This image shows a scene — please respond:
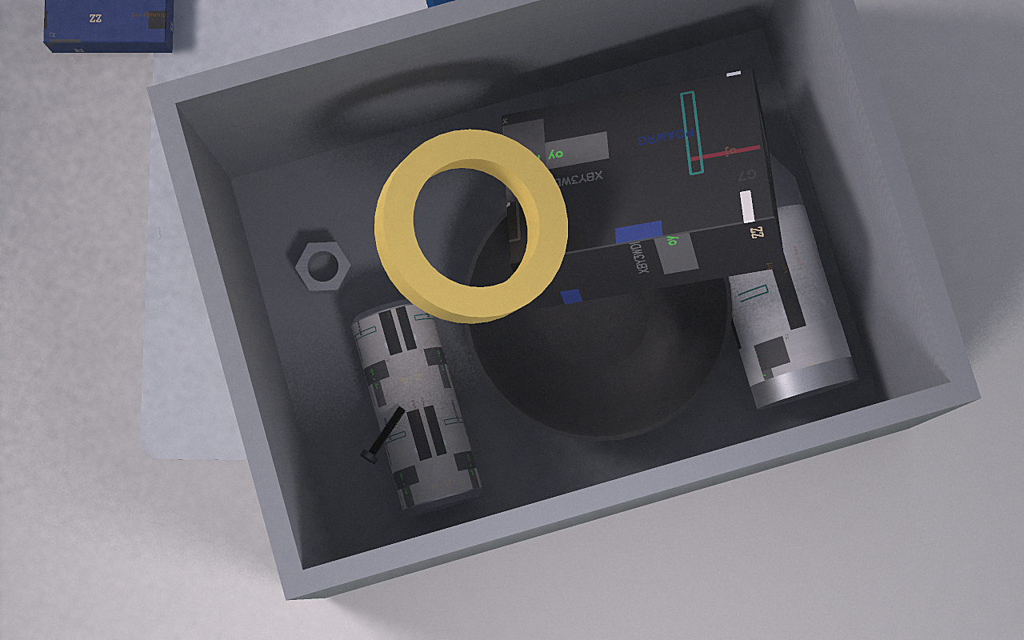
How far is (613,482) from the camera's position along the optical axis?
1.128 meters

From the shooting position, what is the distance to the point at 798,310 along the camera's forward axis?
129.1cm

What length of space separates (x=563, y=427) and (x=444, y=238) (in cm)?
15.8

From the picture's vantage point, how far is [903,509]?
134.5 centimetres

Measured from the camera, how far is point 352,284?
1.363 meters

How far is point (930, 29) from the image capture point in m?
1.386

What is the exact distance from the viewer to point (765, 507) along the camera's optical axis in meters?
1.345

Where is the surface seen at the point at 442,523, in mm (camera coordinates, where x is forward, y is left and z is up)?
(1342, 46, -134)

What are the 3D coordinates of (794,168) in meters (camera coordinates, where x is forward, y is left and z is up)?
(1.371, -0.189, 0.102)

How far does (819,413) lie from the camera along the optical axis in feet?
4.428

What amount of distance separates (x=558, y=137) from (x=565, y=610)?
1.024 feet

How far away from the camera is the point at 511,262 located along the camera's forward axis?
1222mm

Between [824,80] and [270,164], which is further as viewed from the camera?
[270,164]

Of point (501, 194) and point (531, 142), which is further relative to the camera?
point (501, 194)

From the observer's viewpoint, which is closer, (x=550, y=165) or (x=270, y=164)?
(x=550, y=165)

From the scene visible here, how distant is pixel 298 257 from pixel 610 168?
9.51 inches

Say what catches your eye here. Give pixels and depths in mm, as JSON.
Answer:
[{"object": "can", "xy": [427, 402], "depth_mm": 1301}]

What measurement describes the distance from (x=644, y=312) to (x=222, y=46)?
0.339m
